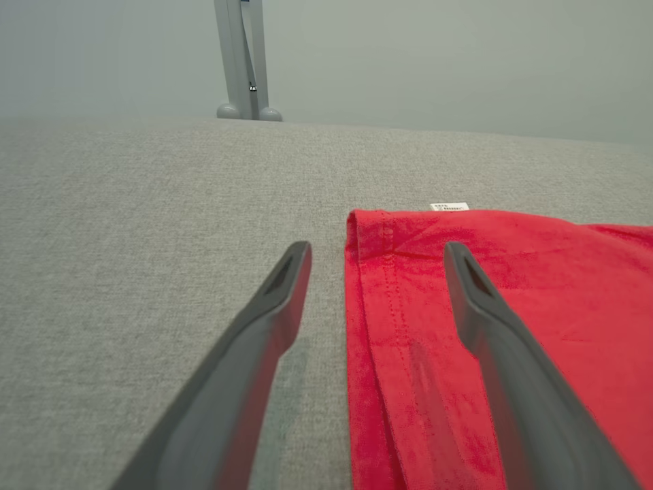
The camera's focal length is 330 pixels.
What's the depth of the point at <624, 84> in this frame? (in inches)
Roughly 20.2 inches from the viewpoint.
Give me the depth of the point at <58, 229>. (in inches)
Looks like 7.1 inches.
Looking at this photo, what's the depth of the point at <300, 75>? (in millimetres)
Depth: 538 millimetres.
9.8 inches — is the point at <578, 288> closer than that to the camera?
Yes.
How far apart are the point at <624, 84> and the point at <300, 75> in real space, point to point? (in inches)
Looks like 22.5 inches.
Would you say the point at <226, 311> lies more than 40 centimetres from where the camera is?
No.
